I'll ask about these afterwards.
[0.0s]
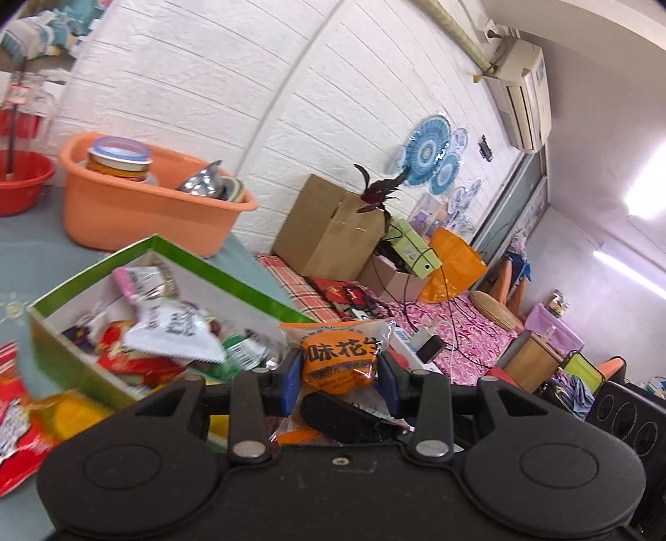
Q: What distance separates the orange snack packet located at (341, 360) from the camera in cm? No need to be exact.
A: 14 cm.
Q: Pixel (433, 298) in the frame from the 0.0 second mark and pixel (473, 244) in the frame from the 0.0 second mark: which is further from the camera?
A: Pixel (473, 244) in the frame from the 0.0 second mark.
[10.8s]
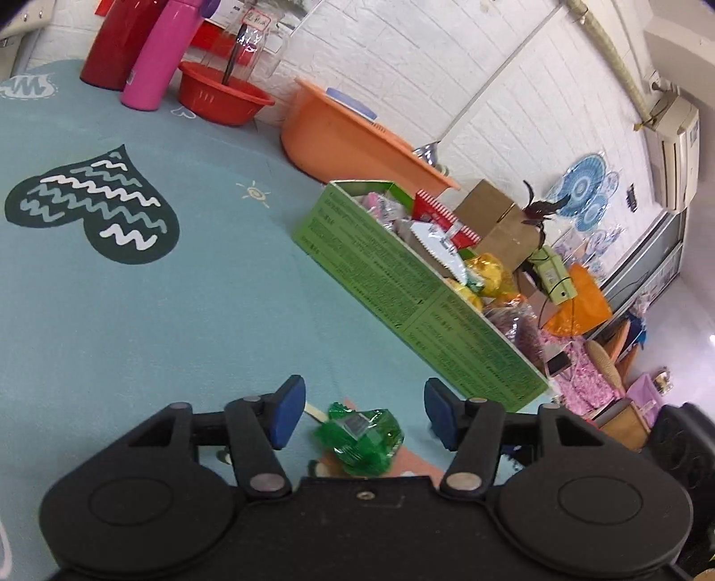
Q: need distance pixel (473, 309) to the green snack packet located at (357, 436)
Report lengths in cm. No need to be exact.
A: 17 cm.
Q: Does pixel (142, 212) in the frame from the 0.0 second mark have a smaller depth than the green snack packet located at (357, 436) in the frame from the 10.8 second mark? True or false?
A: False.
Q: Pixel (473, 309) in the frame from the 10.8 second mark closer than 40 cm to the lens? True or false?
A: True.
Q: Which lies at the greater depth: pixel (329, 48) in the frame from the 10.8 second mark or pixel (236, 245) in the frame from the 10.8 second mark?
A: Pixel (329, 48) in the frame from the 10.8 second mark.
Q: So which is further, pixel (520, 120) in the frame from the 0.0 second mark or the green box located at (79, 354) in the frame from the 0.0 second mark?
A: Pixel (520, 120) in the frame from the 0.0 second mark.
